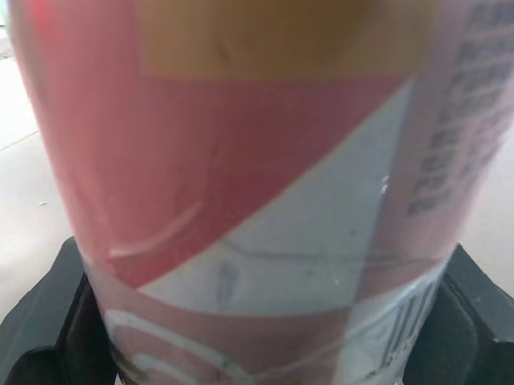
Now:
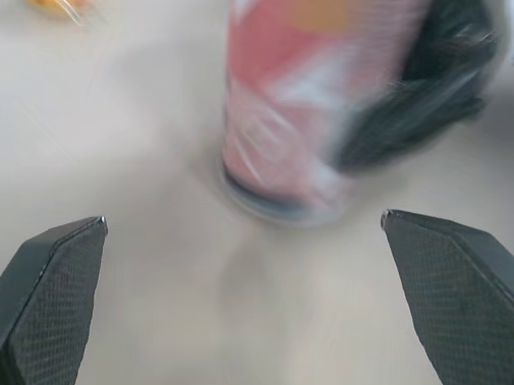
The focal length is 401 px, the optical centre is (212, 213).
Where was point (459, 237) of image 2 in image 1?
on the gripper
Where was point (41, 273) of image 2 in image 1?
on the gripper
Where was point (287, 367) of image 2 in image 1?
out of view
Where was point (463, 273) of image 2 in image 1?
on the gripper
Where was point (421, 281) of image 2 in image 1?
on the gripper
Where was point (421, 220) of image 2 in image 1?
on the gripper
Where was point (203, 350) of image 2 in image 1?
out of view
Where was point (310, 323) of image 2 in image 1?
out of view
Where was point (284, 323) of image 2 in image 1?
out of view
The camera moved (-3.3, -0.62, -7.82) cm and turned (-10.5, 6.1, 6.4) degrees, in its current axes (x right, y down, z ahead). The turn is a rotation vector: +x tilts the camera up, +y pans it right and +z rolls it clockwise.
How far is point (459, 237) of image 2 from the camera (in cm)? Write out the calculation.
Match in image 1: it moves with the camera, so can't triangulate
Depth ≈ 7.4 cm
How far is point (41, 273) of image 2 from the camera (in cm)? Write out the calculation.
Match in image 1: it moves with the camera, so can't triangulate
Depth ≈ 6.7 cm
